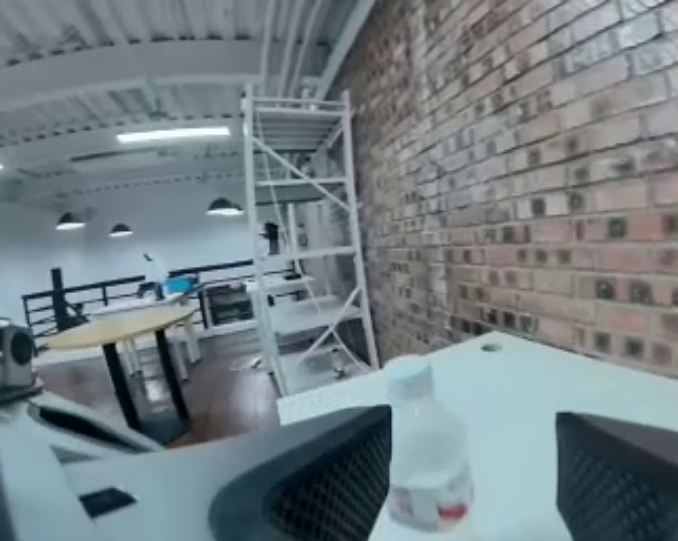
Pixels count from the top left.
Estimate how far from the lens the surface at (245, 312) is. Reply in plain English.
The depth of the surface at (245, 312) is 5.14m.

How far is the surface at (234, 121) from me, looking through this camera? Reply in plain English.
Looking through the camera, the surface at (234, 121) is about 4.27m away.

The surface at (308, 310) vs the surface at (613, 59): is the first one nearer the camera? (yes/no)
no

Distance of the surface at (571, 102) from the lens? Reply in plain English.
Along the camera's viewing axis, the surface at (571, 102) is 0.47m out.

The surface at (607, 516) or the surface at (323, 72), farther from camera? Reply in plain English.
Of the surface at (607, 516) and the surface at (323, 72), the more distant from the viewpoint is the surface at (323, 72).

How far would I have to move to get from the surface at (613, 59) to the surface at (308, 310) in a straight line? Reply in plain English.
The 3D distance between the surface at (613, 59) and the surface at (308, 310) comes to 2.27m.

